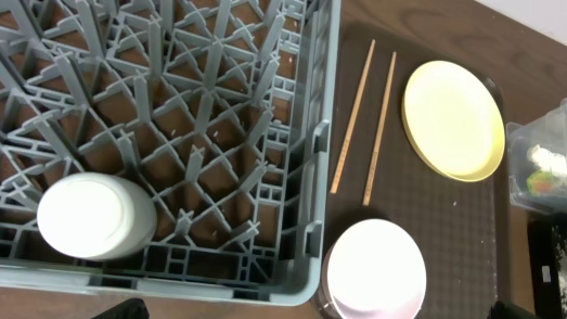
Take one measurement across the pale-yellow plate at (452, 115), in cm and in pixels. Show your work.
Real size ~ 18.5 cm
Edge pixels: (415, 71), (491, 173)
Apparent size = sqrt((491 - 415)**2 + (173 - 71)**2) = 127 px
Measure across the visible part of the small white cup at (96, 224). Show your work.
Real size ~ 5.8 cm
Edge pixels: (96, 174), (96, 259)
Apparent size = 259 - 174 = 85 px
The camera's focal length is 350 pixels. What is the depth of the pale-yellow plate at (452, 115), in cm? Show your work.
Distance from the camera = focal length * real size / apparent size = 350 * 18.5 / 127 = 51.0 cm
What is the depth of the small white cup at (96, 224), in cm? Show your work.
Distance from the camera = focal length * real size / apparent size = 350 * 5.8 / 85 = 23.9 cm
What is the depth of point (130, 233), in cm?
24.6
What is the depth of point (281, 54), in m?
0.432
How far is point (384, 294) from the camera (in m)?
0.410
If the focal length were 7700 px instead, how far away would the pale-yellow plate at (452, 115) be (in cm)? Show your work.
Distance from the camera = focal length * real size / apparent size = 7700 * 18.5 / 127 = 1121.7 cm
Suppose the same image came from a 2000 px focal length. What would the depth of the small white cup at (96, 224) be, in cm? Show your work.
Distance from the camera = focal length * real size / apparent size = 2000 * 5.8 / 85 = 136.5 cm
